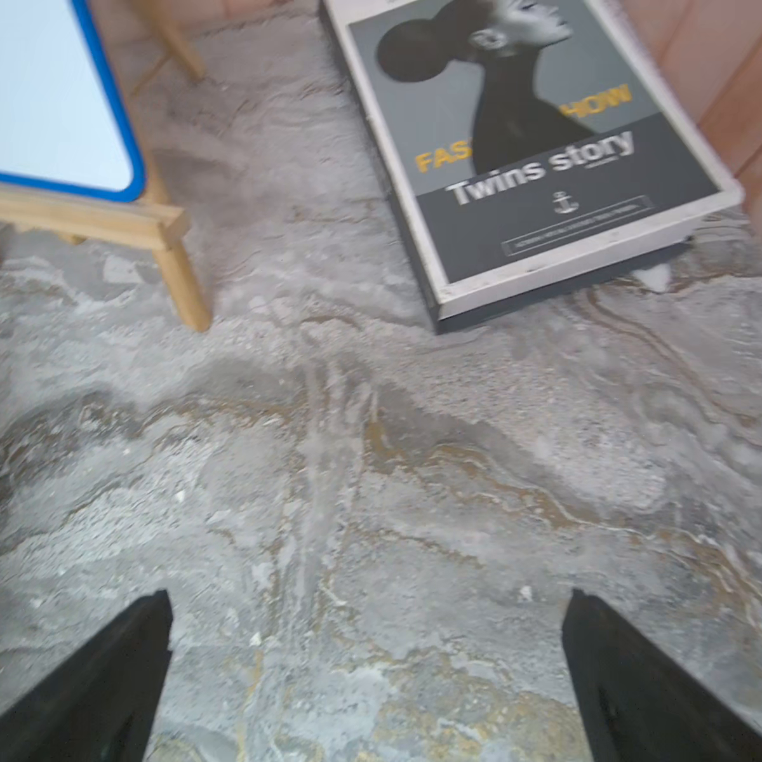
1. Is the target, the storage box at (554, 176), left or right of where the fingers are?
right
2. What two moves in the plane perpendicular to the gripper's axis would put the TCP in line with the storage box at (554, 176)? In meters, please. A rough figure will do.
right 0.11 / up 0.07
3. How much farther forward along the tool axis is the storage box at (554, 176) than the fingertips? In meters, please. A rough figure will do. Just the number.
0.21
